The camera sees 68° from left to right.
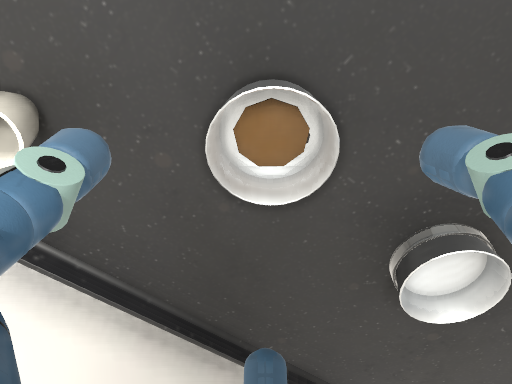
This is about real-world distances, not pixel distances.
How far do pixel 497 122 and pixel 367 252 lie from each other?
0.479 feet

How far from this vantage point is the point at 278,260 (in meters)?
0.352

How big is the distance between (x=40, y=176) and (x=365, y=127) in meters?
0.231

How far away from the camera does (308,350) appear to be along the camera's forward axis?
43.1cm

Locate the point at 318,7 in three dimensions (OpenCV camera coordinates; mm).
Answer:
(38, -112, 232)

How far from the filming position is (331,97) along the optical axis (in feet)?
0.866

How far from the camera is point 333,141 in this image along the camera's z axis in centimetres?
25.8

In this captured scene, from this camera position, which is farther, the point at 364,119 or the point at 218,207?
the point at 218,207

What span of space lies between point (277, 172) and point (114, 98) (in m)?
0.129

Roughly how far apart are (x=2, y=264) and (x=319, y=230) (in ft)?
0.912

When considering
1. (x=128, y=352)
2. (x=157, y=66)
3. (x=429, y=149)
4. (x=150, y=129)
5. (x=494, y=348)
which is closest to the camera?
(x=429, y=149)

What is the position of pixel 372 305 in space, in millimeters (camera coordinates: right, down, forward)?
(118, 115, 386)

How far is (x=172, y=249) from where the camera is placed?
34.6 centimetres

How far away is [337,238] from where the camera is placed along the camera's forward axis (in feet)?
1.104

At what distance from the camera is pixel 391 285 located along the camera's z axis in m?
0.369

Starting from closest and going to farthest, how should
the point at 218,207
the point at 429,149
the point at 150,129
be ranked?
the point at 429,149 < the point at 150,129 < the point at 218,207

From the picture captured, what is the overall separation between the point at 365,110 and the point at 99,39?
183 millimetres

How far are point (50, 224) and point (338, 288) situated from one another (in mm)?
323

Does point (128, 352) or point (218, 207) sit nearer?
point (218, 207)

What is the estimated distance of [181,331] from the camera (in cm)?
38.4

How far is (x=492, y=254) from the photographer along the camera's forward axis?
0.974ft

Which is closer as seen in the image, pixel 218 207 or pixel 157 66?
pixel 157 66

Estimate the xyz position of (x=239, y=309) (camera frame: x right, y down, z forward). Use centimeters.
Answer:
(-1.7, 12.1, 39.2)
